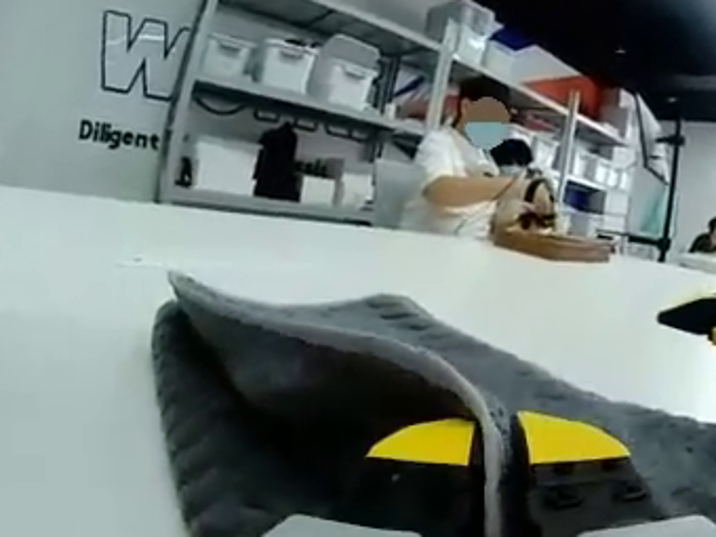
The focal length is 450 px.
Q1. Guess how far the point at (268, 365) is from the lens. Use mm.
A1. 200

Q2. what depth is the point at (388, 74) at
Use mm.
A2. 3058

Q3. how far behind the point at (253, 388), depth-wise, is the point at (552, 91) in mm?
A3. 3774

